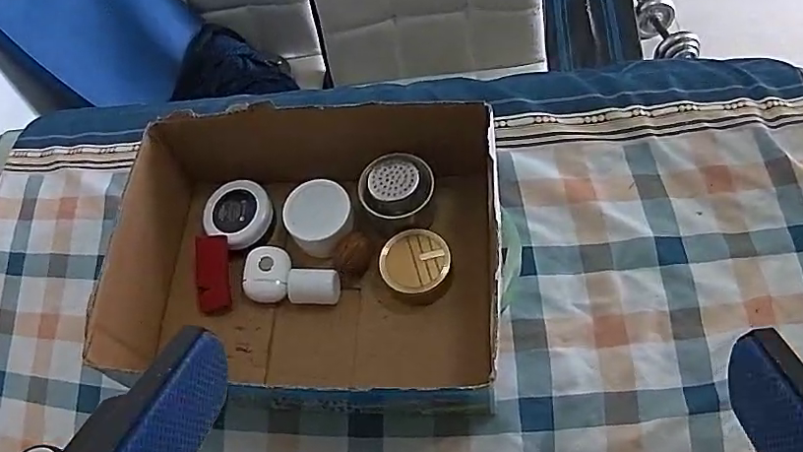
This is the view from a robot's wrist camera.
The gripper's maximum opening is 4 centimetres. Is the gold lid too wide to go between the fingers? Yes
Toward the gold lid at (417, 260), how far does the white cylinder at (313, 287) need to go in each camera direction: left/right, up/down, forward/back? Right by 9.3 centimetres, then up by 2.6 centimetres, then forward by 0.1 centimetres
